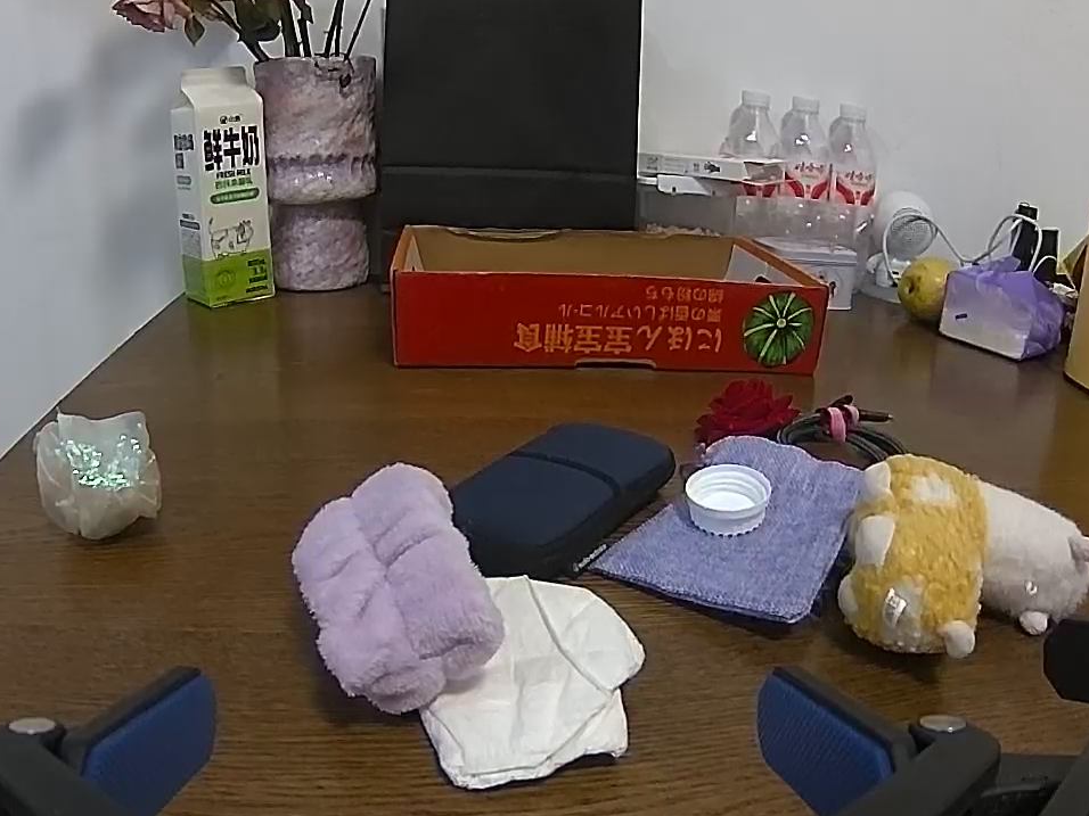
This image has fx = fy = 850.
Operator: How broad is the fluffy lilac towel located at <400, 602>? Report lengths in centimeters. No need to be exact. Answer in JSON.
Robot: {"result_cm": 5}
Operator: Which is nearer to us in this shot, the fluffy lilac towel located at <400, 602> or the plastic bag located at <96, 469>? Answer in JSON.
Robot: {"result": "fluffy lilac towel"}
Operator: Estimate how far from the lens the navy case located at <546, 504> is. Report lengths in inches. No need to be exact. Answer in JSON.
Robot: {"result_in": 14}
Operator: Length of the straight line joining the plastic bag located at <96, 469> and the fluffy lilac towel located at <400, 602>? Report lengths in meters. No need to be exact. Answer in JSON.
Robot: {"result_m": 0.18}
